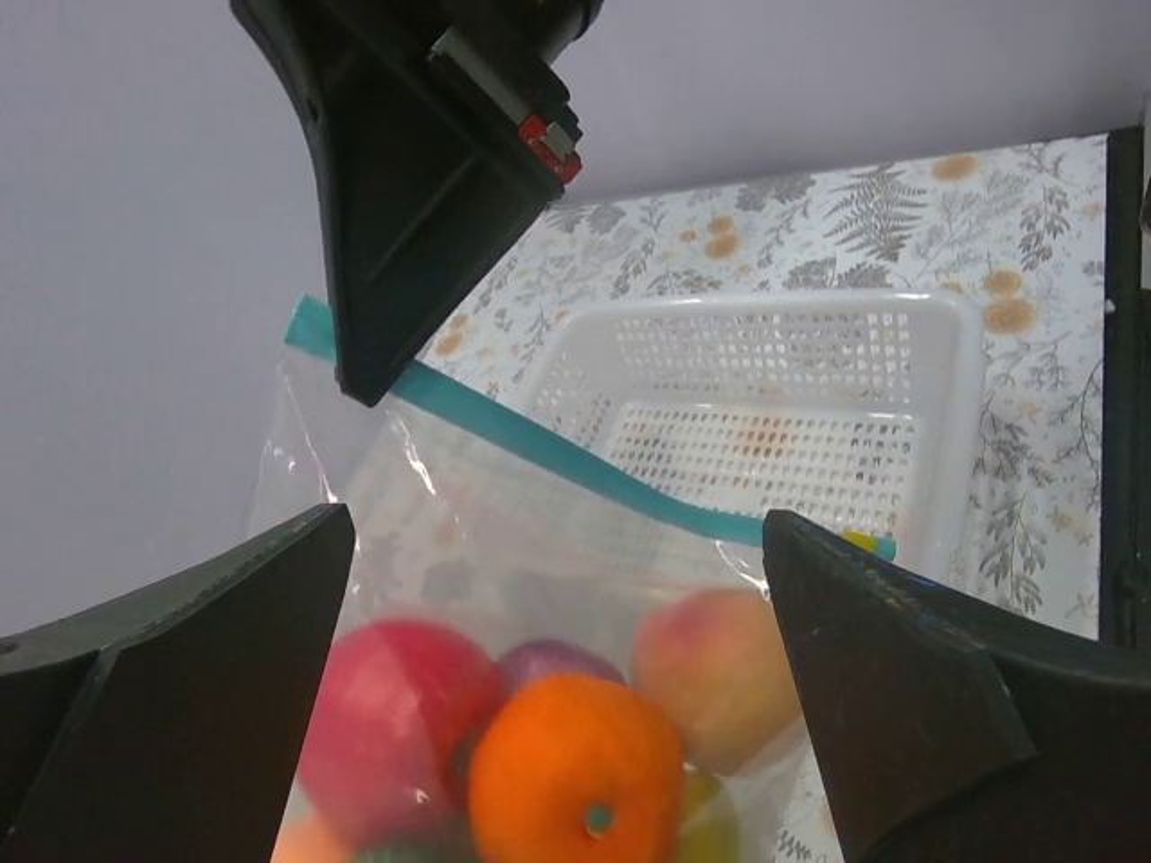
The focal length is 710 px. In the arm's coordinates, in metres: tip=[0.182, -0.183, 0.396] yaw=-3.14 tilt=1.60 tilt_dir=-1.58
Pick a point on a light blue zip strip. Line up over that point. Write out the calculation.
Light blue zip strip: pixel (421, 385)
Where the gripper would land: (831, 861)
Offset right in the image ≈ -0.053 m
Offset up in the image ≈ 0.074 m
Image right, in the arm's axes = (cos(yaw), sin(yaw)) = (cos(-3.14), sin(-3.14)) = (-1.000, -0.002)
Image up, in the arm's axes = (-sin(yaw), cos(yaw)) = (0.002, -1.000)
Move = offset right * image right + offset up * image up = -0.053 * (-1.000, -0.002) + 0.074 * (0.002, -1.000) = (0.053, -0.074) m
New position = tip + move = (0.182, -0.183) + (0.053, -0.074) = (0.235, -0.257) m
Length of the move = sqrt(0.053^2 + (-0.074)^2) = 0.091 m
Lined up before moving (within 0.02 m)? 0.091 >= 0.02, so no
